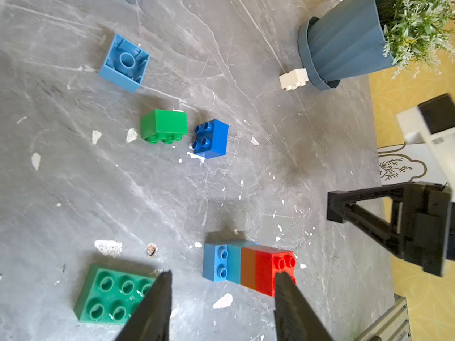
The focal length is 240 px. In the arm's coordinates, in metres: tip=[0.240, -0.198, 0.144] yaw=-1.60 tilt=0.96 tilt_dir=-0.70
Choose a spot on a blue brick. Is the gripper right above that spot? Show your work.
Blue brick: at (210, 139)
Going straight down, the gripper lands at: (108, 246)
Error right in the image ~ 0.080 m
Error up in the image ~ 0.090 m
Image right, in the arm's axes = (cos(yaw), sin(yaw)) = (cos(-1.60), sin(-1.60)) = (-0.029, -1.000)
Image up, in the arm's axes = (-sin(yaw), cos(yaw)) = (1.000, -0.029)
Move = error right * image right + error up * image up = 0.080 * (-0.029, -1.000) + 0.090 * (1.000, -0.029) = (0.088, -0.083) m
Target = tip + move = (0.240, -0.198) + (0.088, -0.083) = (0.328, -0.281) m
Length of the move = sqrt(0.088**2 + (-0.083)**2) = 0.121 m
Lined up (within 0.02 m)? 0.121 >= 0.02, so no
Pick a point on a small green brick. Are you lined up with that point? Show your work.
Small green brick: at (164, 125)
Going straight down, the gripper lands at: (108, 246)
Error right in the image ~ 0.027 m
Error up in the image ~ 0.093 m
Image right, in the arm's axes = (cos(yaw), sin(yaw)) = (cos(-1.60), sin(-1.60)) = (-0.029, -1.000)
Image up, in the arm's axes = (-sin(yaw), cos(yaw)) = (1.000, -0.029)
Move = error right * image right + error up * image up = 0.027 * (-0.029, -1.000) + 0.093 * (1.000, -0.029) = (0.092, -0.030) m
Target = tip + move = (0.240, -0.198) + (0.092, -0.030) = (0.332, -0.228) m
Length of the move = sqrt(0.092**2 + (-0.030)**2) = 0.097 m
Lined up (within 0.02 m)? 0.097 >= 0.02, so no
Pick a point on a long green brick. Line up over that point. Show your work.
Long green brick: at (111, 292)
Going straight down, the gripper lands at: (108, 246)
Error right in the image ~ 0.000 m
Error up in the image ~ -0.028 m
Image right, in the arm's axes = (cos(yaw), sin(yaw)) = (cos(-1.60), sin(-1.60)) = (-0.029, -1.000)
Image up, in the arm's axes = (-sin(yaw), cos(yaw)) = (1.000, -0.029)
Move = error right * image right + error up * image up = 0.000 * (-0.029, -1.000) + (-0.028) * (1.000, -0.029) = (-0.028, 0.001) m
Target = tip + move = (0.240, -0.198) + (-0.028, 0.001) = (0.212, -0.197) m
Length of the move = sqrt((-0.028)**2 + 0.001**2) = 0.028 m
Lined up before moving (within 0.02 m)? 0.028 >= 0.02, so no
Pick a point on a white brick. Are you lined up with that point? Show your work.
White brick: at (293, 80)
Going straight down, the gripper lands at: (108, 246)
Error right in the image ~ 0.244 m
Error up in the image ~ 0.206 m
Image right, in the arm's axes = (cos(yaw), sin(yaw)) = (cos(-1.60), sin(-1.60)) = (-0.029, -1.000)
Image up, in the arm's axes = (-sin(yaw), cos(yaw)) = (1.000, -0.029)
Move = error right * image right + error up * image up = 0.244 * (-0.029, -1.000) + 0.206 * (1.000, -0.029) = (0.199, -0.250) m
Target = tip + move = (0.240, -0.198) + (0.199, -0.250) = (0.439, -0.448) m
Length of the move = sqrt(0.199**2 + (-0.250)**2) = 0.320 m
Lined up (within 0.02 m)? 0.320 >= 0.02, so no
